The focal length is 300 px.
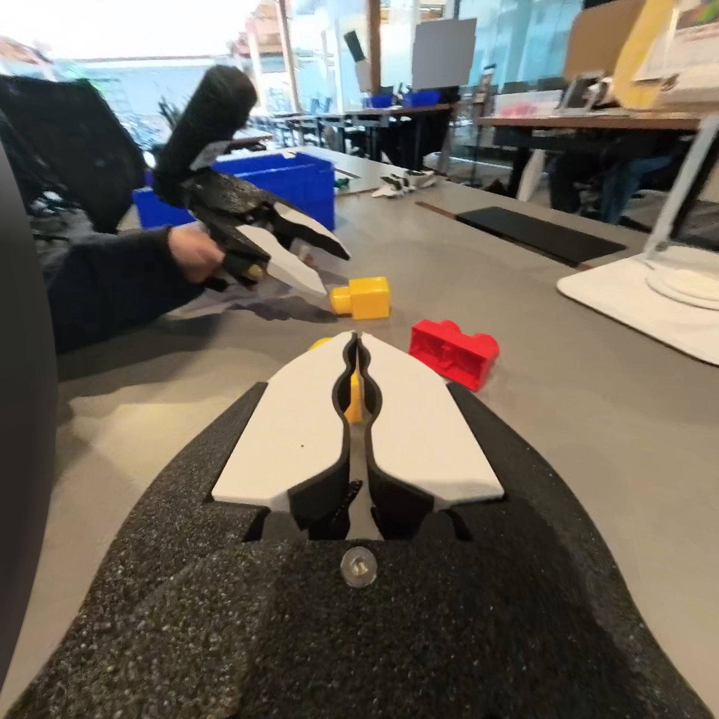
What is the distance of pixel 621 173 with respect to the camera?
152.8 cm

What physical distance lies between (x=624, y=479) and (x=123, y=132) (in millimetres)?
1707

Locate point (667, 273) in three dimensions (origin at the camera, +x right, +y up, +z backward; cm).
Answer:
(33.1, 9.3, -32.4)

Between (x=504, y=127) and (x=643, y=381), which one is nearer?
(x=643, y=381)

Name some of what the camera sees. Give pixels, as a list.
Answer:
- yellow block [354, 400]

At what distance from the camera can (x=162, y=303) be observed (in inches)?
12.29

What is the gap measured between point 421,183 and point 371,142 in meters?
3.722

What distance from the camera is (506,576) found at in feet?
0.156

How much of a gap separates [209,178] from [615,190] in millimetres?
2139

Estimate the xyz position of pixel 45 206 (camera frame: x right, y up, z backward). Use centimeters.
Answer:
(-355.6, 173.5, -342.1)

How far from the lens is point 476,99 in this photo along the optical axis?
315.1 cm

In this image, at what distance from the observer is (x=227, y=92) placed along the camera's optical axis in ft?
0.682

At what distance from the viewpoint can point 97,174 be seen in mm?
974

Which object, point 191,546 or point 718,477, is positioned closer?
point 191,546

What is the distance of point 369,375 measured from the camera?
98 mm

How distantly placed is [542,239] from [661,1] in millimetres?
225

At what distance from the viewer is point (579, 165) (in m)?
1.720

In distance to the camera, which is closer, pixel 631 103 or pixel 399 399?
pixel 399 399
